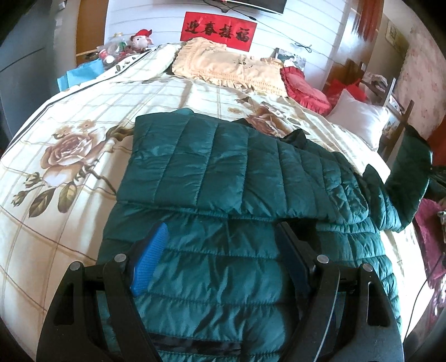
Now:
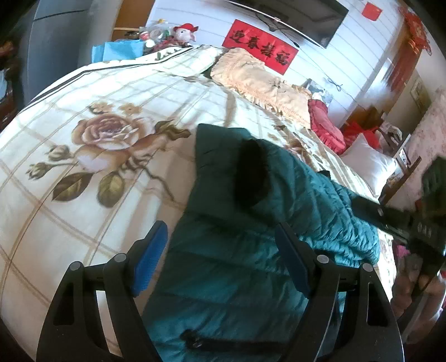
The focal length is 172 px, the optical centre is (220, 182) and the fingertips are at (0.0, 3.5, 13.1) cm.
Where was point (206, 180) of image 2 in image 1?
[134, 166]
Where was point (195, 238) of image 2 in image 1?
[119, 223]
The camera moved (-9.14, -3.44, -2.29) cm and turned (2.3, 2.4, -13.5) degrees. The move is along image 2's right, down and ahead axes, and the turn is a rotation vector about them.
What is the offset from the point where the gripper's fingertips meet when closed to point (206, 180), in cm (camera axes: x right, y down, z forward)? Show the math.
Match in image 1: (134, 166)
Lens distortion: too large to triangulate
Estimated depth: about 20.8 cm
Right of the camera = (x - centre x) * depth / focal length = (206 - 220) * 20.8 / 172 = -1.7 cm
Down from the camera = (y - centre y) * depth / focal length = (180 - 182) * 20.8 / 172 = -0.2 cm
Offset = (right, down, depth) - fingertips = (-1.7, -0.2, 20.8) - (0.0, 3.5, 13.1) = (-1.7, -3.7, 7.7) cm
Is that point where the fingertips would close? no
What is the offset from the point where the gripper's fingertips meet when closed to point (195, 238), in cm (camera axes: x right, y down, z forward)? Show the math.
Match in image 1: (119, 223)
Lens distortion: too large to triangulate
Estimated depth: about 16.9 cm
Right of the camera: about -2.6 cm
Down from the camera: about 5.7 cm
Offset = (right, down, depth) - fingertips = (-2.6, 5.7, 16.9) - (0.0, 3.5, 13.1) = (-2.6, 2.2, 3.8) cm
Is that point where the fingertips would close? no
